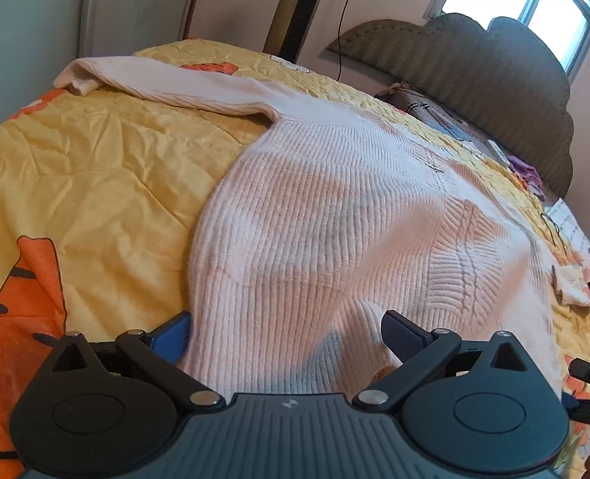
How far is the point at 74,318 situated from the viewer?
114 mm

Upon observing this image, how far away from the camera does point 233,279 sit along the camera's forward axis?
0.154 m

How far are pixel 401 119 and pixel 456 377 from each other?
63.0 centimetres

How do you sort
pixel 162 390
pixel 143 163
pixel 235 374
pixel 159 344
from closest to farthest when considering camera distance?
pixel 162 390
pixel 159 344
pixel 235 374
pixel 143 163

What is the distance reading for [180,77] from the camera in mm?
325

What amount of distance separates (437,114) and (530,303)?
0.878m

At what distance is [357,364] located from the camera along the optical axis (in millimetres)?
139

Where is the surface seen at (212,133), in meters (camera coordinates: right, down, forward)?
(-0.083, -0.107, 0.268)

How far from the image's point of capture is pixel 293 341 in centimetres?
14.5

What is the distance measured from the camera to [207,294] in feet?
0.468

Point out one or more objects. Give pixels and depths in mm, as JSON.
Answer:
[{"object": "yellow quilt", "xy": [101, 174], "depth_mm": 182}]

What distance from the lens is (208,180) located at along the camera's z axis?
21.9 cm

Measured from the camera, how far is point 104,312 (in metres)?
0.124

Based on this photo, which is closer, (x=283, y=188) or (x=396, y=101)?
(x=283, y=188)

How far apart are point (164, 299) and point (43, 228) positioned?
10.1 centimetres

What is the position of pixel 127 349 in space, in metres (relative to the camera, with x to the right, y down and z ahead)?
(-0.054, 0.035, 0.076)

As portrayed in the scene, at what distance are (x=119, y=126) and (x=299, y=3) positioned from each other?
79.4cm

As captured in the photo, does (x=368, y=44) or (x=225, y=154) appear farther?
(x=368, y=44)
